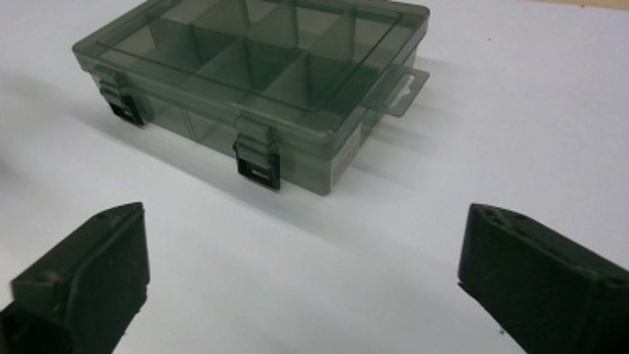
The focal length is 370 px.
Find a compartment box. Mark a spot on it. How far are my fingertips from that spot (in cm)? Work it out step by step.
Where the fingertips would meet: at (299, 218), depth ≈ 11.2 cm
Compartment box: at (280, 101), depth ≈ 18.1 cm
Forward = object depth - fingertip depth = 18.1 - 11.2 = 6.9 cm
Right of the fingertips ≈ -0.4 cm
Down from the fingertips ≈ -5.3 cm
Straight-line distance = √(forward² + right² + down²) = √(6.9² + (-0.4)² + (-5.3)²) = 8.7 cm
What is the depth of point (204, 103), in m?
0.198
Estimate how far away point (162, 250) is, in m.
0.193
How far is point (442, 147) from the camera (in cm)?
21.4
